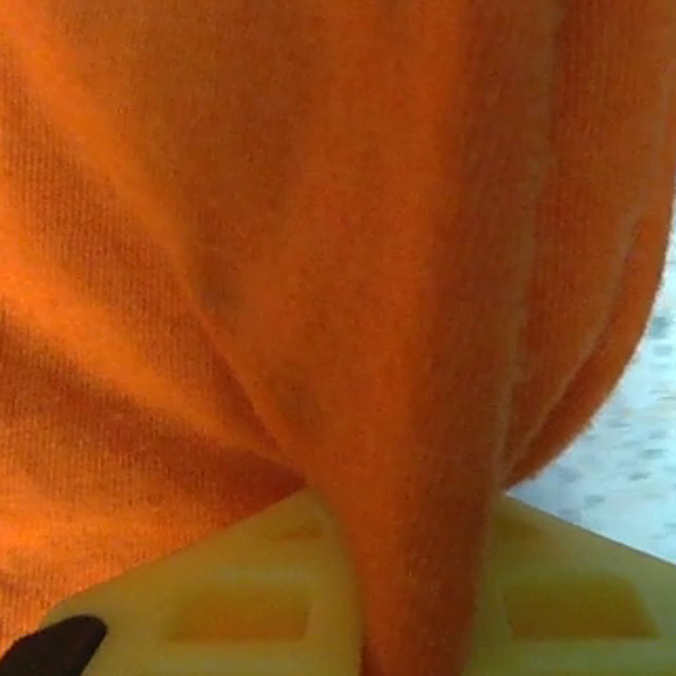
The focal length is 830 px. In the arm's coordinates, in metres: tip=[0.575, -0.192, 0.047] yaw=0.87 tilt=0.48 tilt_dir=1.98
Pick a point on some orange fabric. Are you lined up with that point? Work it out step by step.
Orange fabric: at (204, 76)
Going straight down, the gripper lands at: (359, 453)
Gap right in the picture ≈ -0.021 m
Gap up in the picture ≈ 0.053 m
Picture right, in the arm's axes = (cos(yaw), sin(yaw)) = (cos(0.87), sin(0.87)) = (0.645, 0.764)
Picture up, in the arm's axes = (-sin(yaw), cos(yaw)) = (-0.764, 0.645)
Move = gap right · picture right + gap up · picture up = -0.021 · (0.645, 0.764) + 0.053 · (-0.764, 0.645) = (-0.054, 0.018) m
New position = tip + move = (0.575, -0.192) + (-0.054, 0.018) = (0.521, -0.174) m
Distance to move = √((-0.054)² + 0.018²) = 0.057 m
Lined up (within 0.02 m)? 0.057 ≥ 0.02, so no
